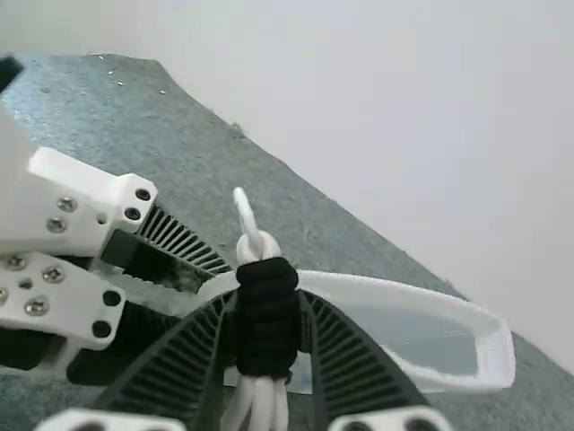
<question>What distance is the spot at pixel (255, 81) from the camera at? Use a full sentence.</question>
<answer>The spot at pixel (255, 81) lies at roughly 0.609m from the camera.</answer>
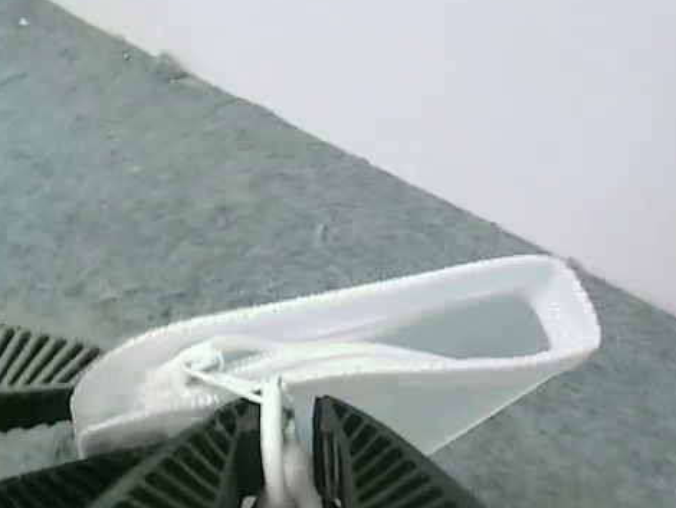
<question>What distance is the spot at pixel (665, 177) from the camera at? Use a full sentence.</question>
<answer>The spot at pixel (665, 177) lies at roughly 0.437m from the camera.</answer>
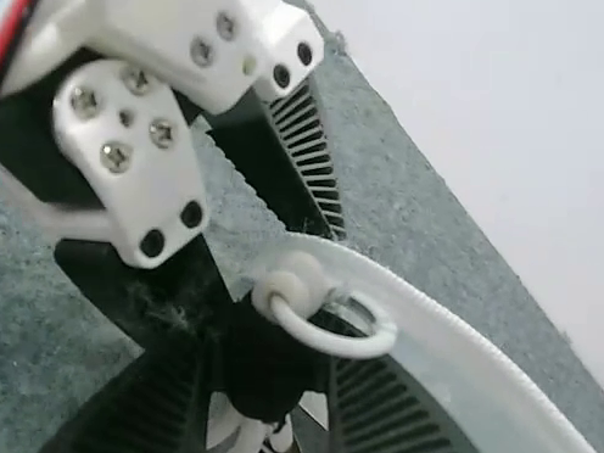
<question>What distance is the spot at pixel (130, 145) from the camera at? Use a full sentence.</question>
<answer>The spot at pixel (130, 145) lies at roughly 0.097m from the camera.</answer>
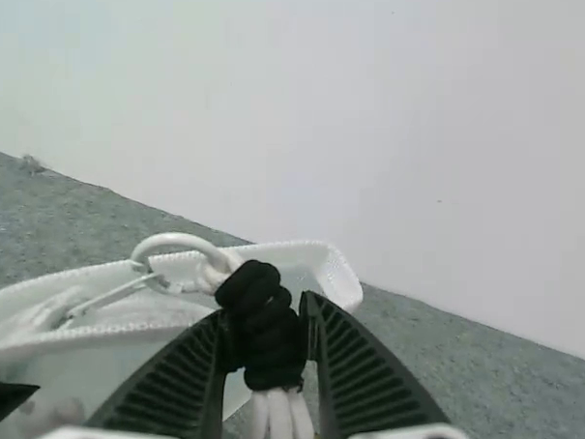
<question>What distance is the spot at pixel (390, 310) from the camera at? Use a full sentence.</question>
<answer>The spot at pixel (390, 310) lies at roughly 0.465m from the camera.</answer>
